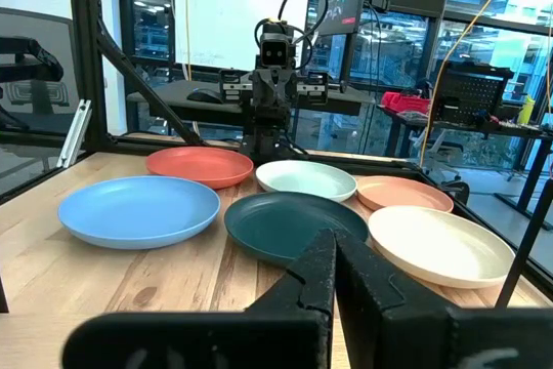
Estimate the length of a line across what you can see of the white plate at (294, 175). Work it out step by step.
Physical size ≈ 19.2 cm
Opposite edges: (256, 171), (355, 186)
Size in the image = √((355 - 256)² + (186 - 171)²) = 100 px
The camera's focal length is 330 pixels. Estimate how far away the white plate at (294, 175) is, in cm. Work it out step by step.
Distance = focal length · physical size / size in the image = 330 · 19.2 / 100 = 63.4 cm
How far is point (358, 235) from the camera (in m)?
0.467
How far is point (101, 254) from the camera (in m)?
0.380
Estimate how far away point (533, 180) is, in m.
3.045
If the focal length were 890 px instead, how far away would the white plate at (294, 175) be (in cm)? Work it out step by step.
Distance = focal length · physical size / size in the image = 890 · 19.2 / 100 = 170.9 cm
